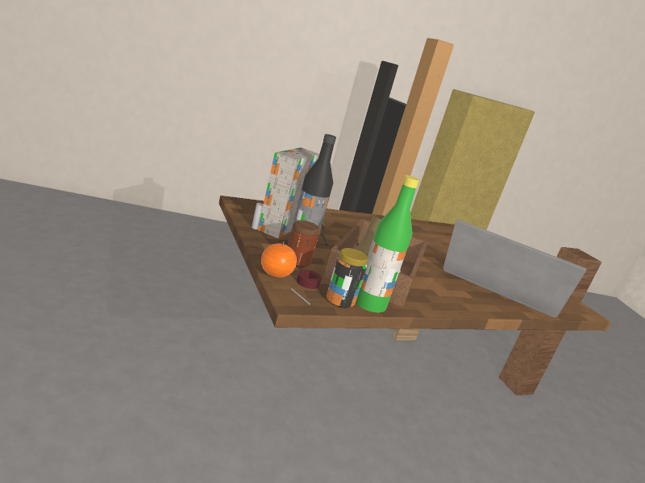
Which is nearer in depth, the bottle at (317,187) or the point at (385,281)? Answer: Closer: the point at (385,281)
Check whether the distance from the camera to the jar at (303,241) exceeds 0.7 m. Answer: yes
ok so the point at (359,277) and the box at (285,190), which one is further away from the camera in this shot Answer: It's the box at (285,190).
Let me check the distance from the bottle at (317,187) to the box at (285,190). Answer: Best guess: 0.09 m.
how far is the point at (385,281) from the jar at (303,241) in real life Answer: Roughly 0.23 m.
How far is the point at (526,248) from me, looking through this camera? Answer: About 1.18 m.
